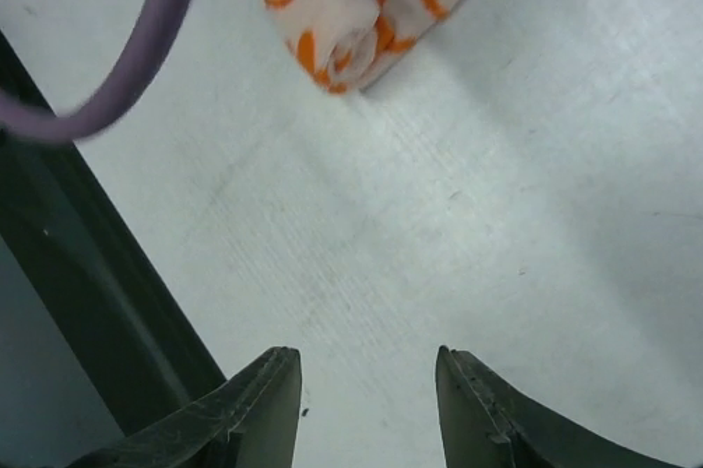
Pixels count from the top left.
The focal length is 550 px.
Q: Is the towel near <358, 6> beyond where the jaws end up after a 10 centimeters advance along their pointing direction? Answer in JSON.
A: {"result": true}
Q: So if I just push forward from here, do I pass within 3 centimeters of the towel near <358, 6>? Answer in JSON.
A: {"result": true}
